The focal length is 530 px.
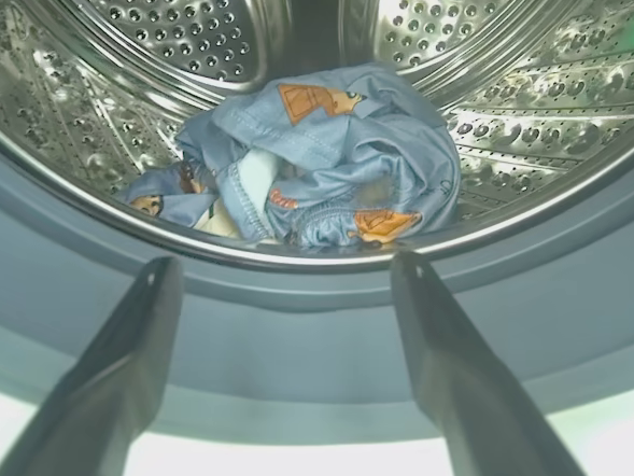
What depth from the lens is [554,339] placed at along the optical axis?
192mm

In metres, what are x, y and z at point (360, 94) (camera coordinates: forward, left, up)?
(0.271, -0.022, 0.075)

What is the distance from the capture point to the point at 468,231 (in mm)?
238

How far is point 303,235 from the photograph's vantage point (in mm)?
252

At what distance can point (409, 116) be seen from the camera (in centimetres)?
27.2

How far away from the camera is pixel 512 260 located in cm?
22.2

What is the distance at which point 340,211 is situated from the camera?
25.6 cm

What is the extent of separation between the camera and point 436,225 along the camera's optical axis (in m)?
0.26

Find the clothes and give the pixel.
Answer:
[311, 155]

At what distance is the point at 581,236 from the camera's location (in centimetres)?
21.2
